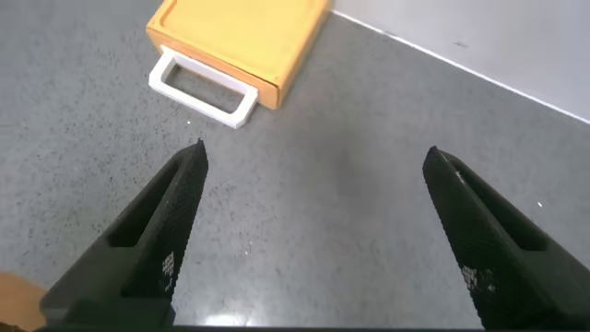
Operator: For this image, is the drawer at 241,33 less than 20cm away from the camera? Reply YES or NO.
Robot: NO
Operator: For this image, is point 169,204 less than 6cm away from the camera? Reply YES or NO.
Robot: NO
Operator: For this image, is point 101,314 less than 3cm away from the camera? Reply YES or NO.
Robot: NO
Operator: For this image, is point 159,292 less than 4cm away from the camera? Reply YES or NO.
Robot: NO
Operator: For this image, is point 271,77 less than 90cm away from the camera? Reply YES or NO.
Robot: YES
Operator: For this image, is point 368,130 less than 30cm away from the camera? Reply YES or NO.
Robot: NO
